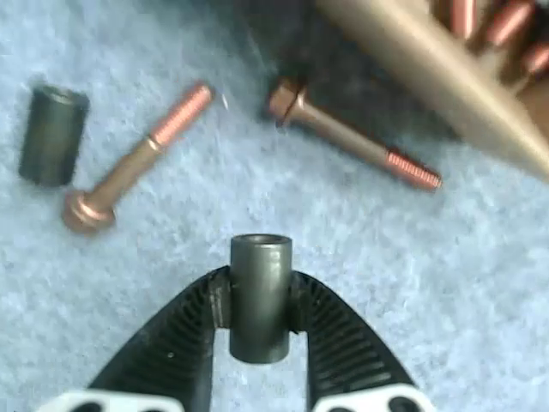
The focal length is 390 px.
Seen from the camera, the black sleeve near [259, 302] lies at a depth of 111 millimeters.
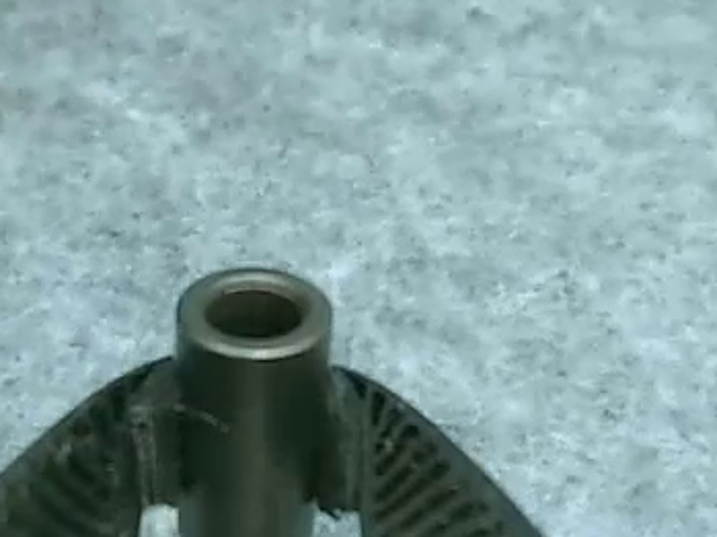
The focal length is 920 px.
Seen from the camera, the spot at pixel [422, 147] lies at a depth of 156 millimeters.
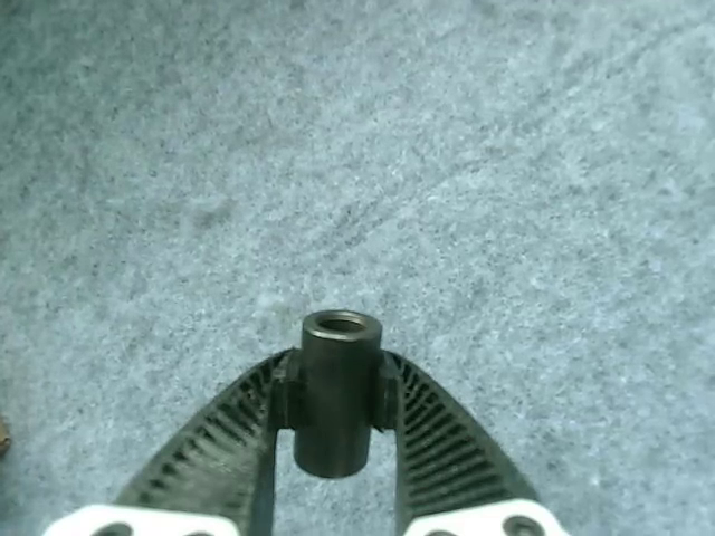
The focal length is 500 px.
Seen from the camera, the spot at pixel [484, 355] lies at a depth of 158 millimeters.
